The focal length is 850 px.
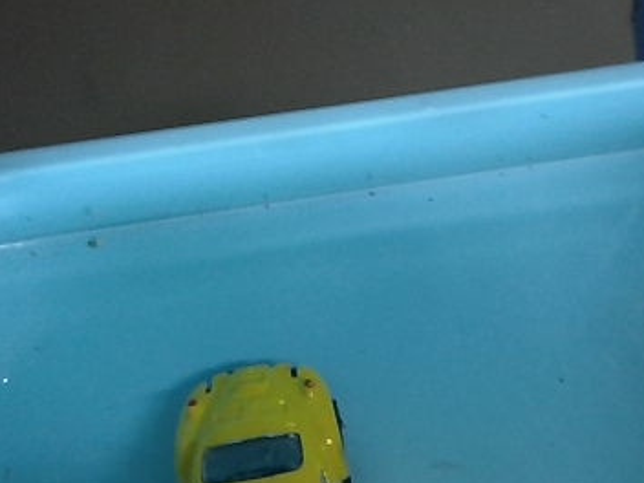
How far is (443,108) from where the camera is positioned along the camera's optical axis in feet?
0.50

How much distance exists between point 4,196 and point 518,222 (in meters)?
0.15

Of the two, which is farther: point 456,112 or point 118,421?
point 118,421

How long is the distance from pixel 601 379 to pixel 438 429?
0.05 meters

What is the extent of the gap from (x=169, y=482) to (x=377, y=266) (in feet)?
0.30

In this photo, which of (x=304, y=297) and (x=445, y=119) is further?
(x=304, y=297)

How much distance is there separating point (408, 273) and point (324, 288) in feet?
0.09

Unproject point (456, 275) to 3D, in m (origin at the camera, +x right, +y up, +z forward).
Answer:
(0.041, -0.010, 0.256)

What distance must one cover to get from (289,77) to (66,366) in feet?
0.36

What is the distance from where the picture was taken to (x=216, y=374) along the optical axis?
10.15 inches

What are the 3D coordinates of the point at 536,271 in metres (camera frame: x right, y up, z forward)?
(0.066, -0.009, 0.255)

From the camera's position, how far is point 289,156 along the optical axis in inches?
7.14

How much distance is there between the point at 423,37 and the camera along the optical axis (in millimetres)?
257

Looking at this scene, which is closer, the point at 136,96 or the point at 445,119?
the point at 445,119

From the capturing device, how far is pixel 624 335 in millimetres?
254

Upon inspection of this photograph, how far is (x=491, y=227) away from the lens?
0.837ft

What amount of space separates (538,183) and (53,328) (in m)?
0.15

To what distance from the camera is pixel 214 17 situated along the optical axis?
0.848ft

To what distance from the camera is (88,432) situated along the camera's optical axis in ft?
0.85

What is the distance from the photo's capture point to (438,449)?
0.26 meters

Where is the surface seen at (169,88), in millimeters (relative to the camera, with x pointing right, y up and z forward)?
(-46, 46, 259)
